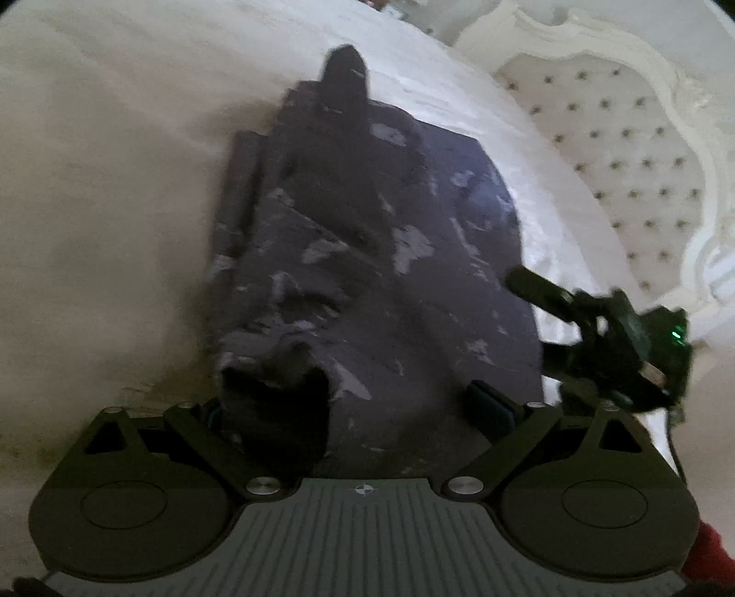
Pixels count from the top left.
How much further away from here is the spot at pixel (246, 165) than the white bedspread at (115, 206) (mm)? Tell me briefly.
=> The spot at pixel (246, 165) sits 54 millimeters further back.
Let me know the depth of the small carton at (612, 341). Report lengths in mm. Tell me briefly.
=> This photo doesn't show any small carton.
